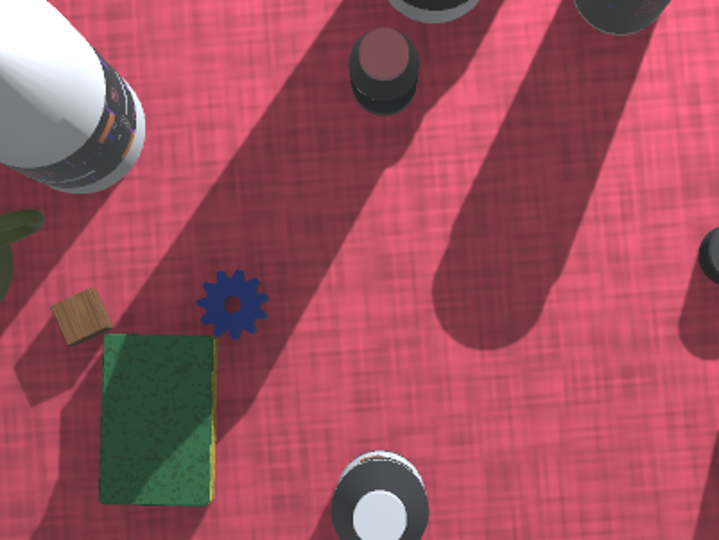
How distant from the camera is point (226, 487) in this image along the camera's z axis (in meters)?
1.061

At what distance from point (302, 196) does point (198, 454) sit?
0.184m

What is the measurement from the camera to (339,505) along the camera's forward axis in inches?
37.04

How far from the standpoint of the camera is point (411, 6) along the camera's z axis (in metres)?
1.037

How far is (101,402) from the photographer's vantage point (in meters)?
1.032

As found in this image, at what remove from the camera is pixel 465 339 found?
1.064 meters

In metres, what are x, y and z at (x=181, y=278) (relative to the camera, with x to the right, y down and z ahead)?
(-0.118, 0.006, 1.068)

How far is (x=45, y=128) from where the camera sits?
837 mm

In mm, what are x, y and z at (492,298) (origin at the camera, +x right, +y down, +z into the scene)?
(88, 19, 1065)

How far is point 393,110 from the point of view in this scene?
105.1 centimetres

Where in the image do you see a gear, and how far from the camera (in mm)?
(223, 295), 1047 mm

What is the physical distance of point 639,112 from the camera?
3.509 ft
